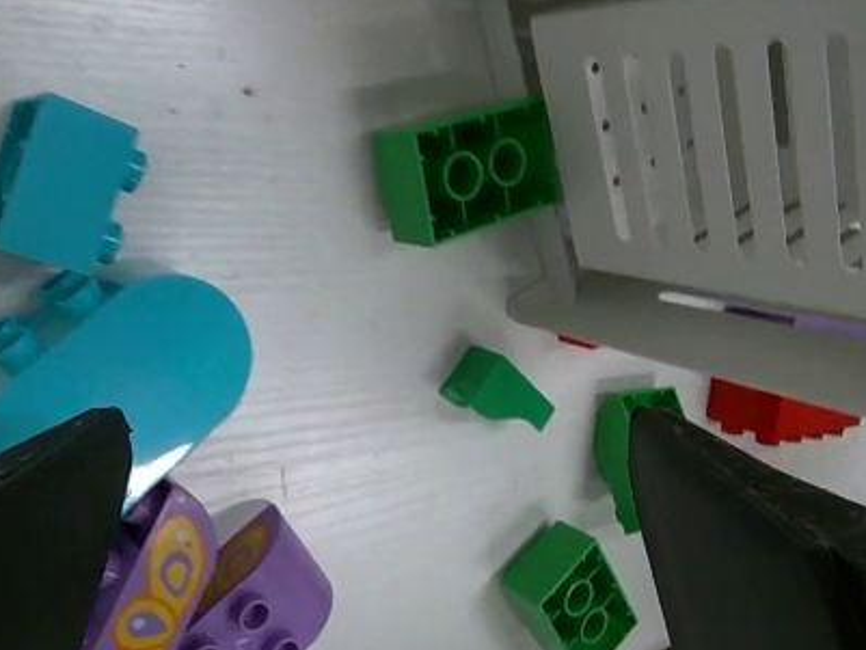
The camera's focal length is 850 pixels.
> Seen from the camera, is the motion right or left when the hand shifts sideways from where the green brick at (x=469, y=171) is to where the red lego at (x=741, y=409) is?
right
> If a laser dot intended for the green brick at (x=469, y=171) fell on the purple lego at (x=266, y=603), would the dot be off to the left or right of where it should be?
left
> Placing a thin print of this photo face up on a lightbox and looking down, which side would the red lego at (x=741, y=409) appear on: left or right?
right
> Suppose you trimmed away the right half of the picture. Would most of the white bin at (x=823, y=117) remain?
no
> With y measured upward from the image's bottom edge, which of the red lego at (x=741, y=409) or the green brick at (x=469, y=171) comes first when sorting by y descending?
the green brick
